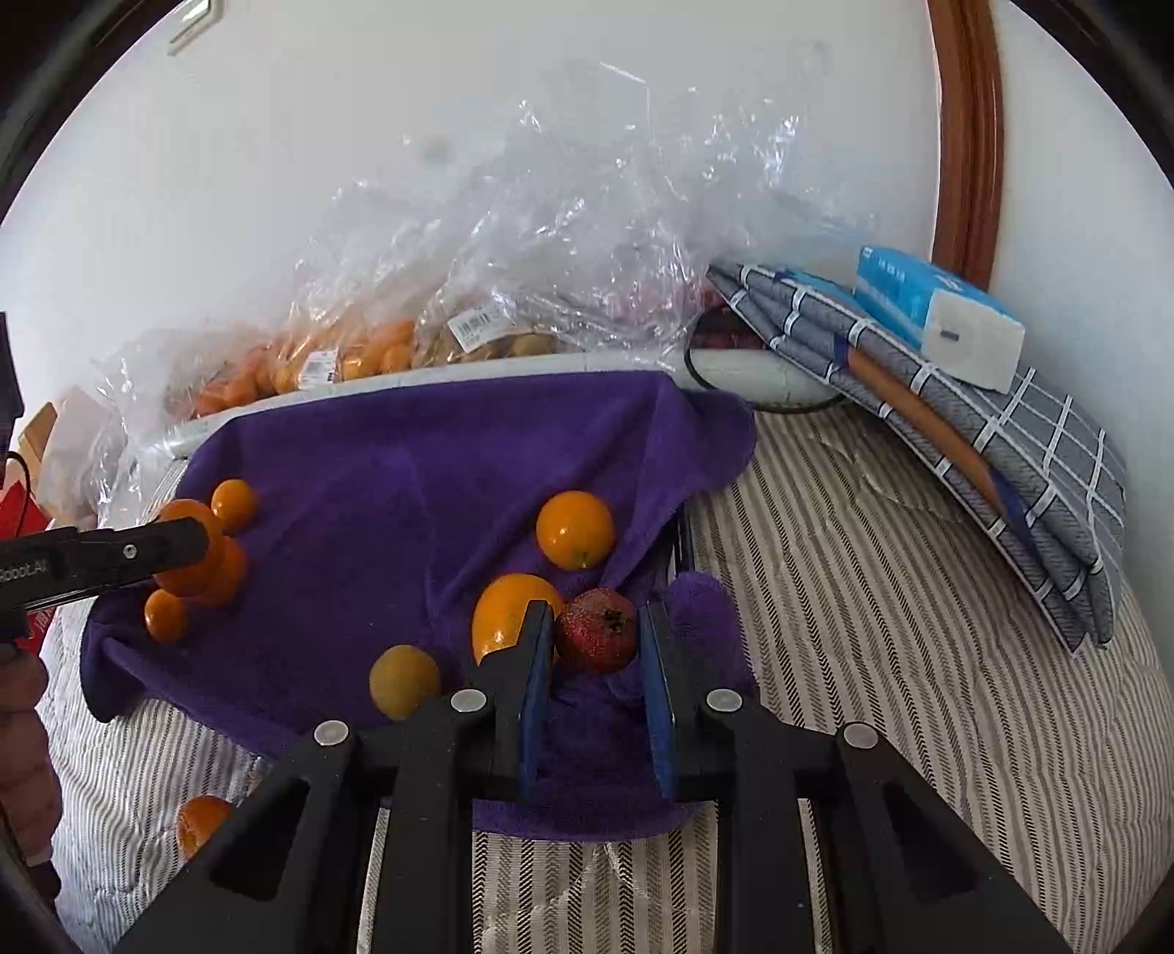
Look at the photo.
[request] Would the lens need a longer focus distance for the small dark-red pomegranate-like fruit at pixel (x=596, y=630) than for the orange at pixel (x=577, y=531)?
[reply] no
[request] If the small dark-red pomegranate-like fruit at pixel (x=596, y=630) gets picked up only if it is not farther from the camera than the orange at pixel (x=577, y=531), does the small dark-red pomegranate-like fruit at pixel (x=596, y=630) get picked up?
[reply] yes
